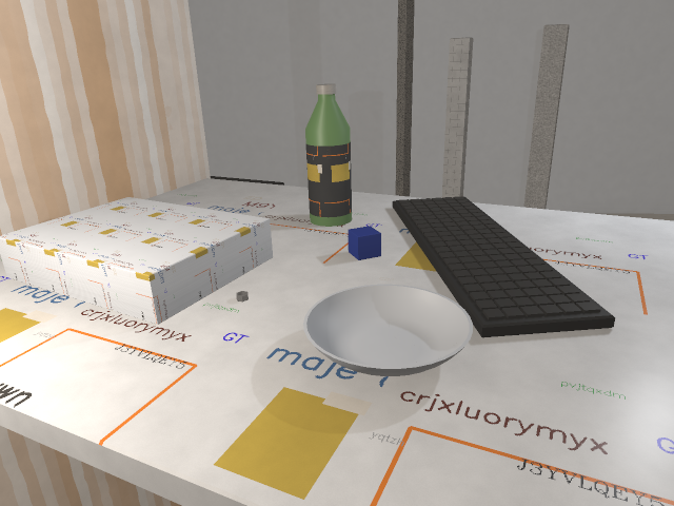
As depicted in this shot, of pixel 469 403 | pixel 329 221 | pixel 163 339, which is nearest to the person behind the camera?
pixel 469 403

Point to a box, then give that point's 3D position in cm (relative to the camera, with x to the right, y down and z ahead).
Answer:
[138, 255], at (-21.6, 0.3, 54.6)

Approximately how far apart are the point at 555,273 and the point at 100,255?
505 millimetres

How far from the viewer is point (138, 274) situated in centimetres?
50.2

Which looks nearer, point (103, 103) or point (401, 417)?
point (401, 417)

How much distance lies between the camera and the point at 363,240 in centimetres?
65.0

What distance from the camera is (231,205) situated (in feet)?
3.029

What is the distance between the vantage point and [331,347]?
0.448 metres

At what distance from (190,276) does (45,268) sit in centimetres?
18.6

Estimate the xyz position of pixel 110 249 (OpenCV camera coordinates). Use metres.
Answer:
(-0.257, -0.004, 0.567)

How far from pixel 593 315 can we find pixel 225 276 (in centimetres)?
39.7

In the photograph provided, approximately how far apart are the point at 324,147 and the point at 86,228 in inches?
13.53

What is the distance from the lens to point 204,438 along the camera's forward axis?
36.0 centimetres

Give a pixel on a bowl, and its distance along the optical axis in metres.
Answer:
(388, 329), 0.485 metres

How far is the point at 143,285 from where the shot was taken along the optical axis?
50.3cm

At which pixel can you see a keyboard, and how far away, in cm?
[496, 272], 56.9 cm

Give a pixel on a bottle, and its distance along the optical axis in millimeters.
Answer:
(329, 161), 753 millimeters

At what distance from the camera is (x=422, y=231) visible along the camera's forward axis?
2.322 feet

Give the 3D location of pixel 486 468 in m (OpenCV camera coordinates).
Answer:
(0.097, 0.140, 0.326)

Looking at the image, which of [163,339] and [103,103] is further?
[103,103]

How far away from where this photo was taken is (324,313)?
1.582ft
